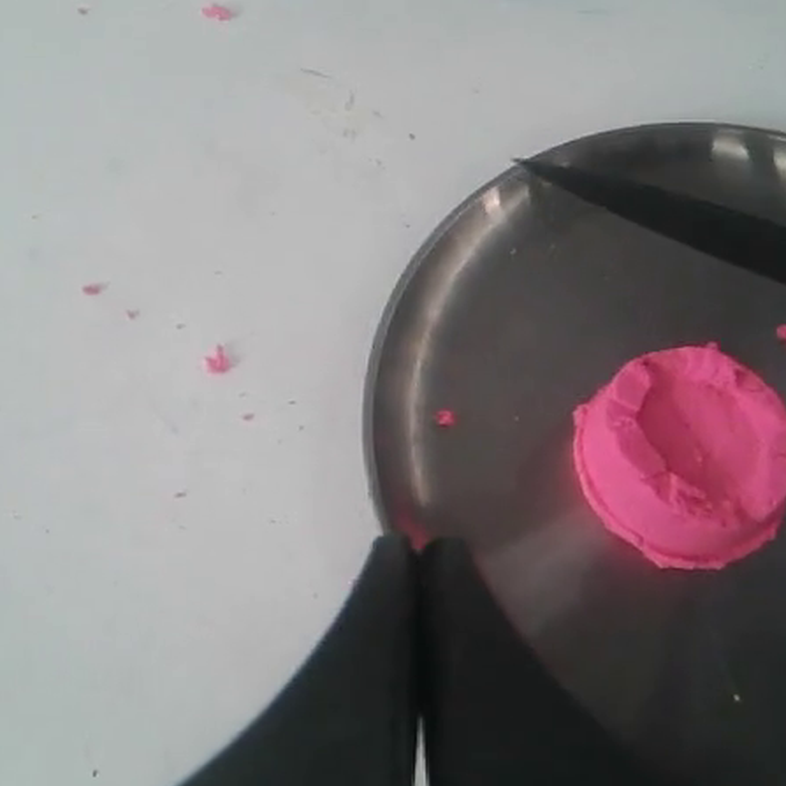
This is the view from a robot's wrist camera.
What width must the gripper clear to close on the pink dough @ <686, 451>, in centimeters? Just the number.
6.9
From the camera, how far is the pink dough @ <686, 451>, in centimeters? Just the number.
27.7
